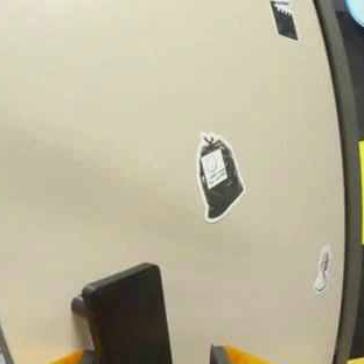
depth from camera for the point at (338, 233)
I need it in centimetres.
That's 36.3 centimetres.

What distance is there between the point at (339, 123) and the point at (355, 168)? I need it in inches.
Just about 2.2 inches.

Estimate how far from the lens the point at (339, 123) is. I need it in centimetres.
About 36.5 centimetres from the camera.

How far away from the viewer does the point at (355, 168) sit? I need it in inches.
Looks like 14.5 inches.

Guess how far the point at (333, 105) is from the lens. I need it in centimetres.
Estimated at 35.8 centimetres.

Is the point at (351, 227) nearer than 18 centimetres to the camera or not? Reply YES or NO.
NO

